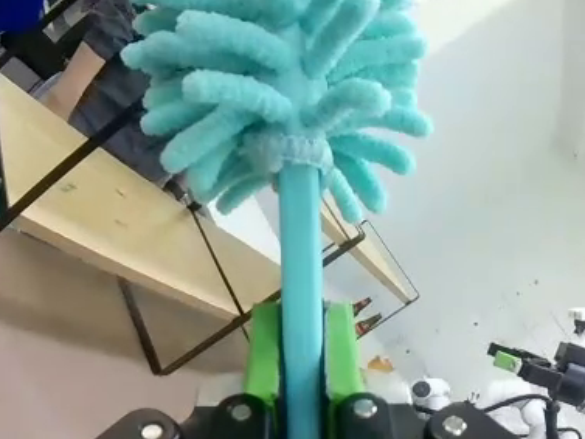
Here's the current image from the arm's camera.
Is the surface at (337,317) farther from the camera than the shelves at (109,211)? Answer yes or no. No.
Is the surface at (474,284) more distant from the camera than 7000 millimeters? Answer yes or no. No.
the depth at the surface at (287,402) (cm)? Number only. 13.0
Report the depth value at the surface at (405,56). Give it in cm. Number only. 14.1
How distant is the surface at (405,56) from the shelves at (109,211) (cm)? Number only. 50.6
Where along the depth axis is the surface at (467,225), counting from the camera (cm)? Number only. 363.7
